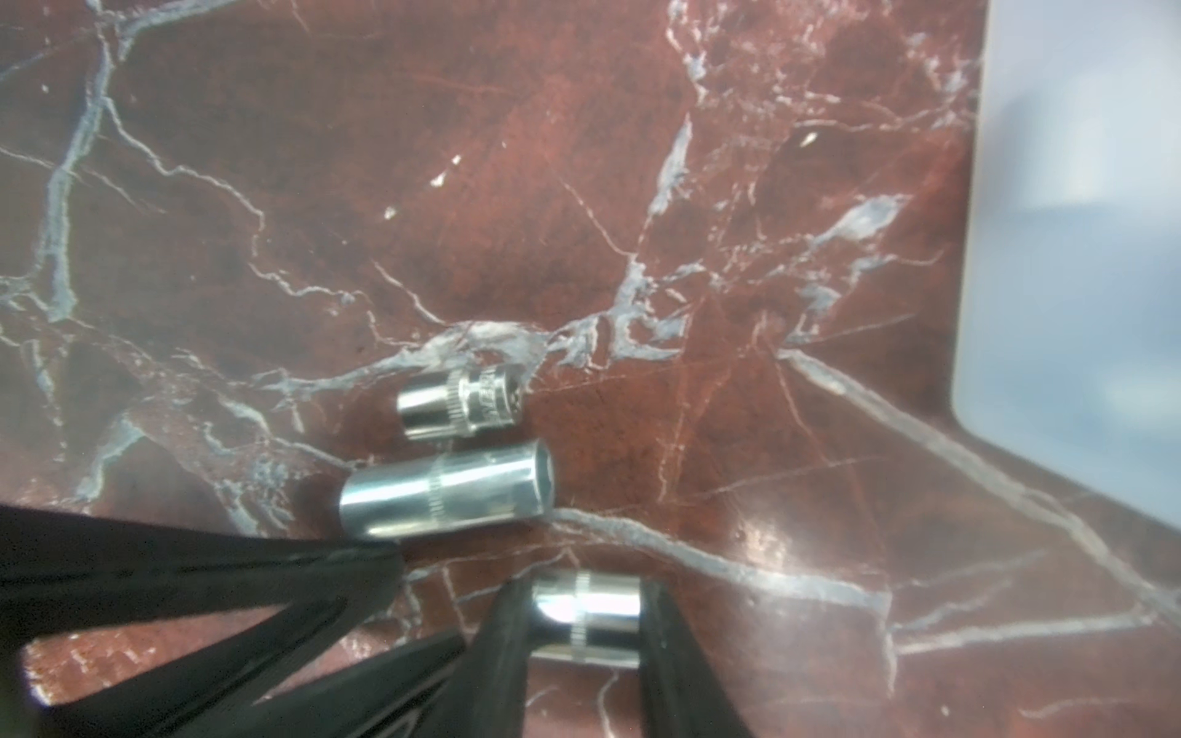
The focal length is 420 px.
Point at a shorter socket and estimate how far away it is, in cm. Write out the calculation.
Pixel: (457, 403)
Endpoints: (397, 410), (521, 396)
Size in the image = √((521 - 397)² + (410 - 396)²) = 125 px
Real size ≈ 3.2 cm
Distance from the camera = focal length · real size / size in the image = 420 · 3.2 / 125 = 10.8 cm
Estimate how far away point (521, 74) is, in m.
0.102
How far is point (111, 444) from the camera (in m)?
0.123
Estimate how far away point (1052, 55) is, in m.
0.070
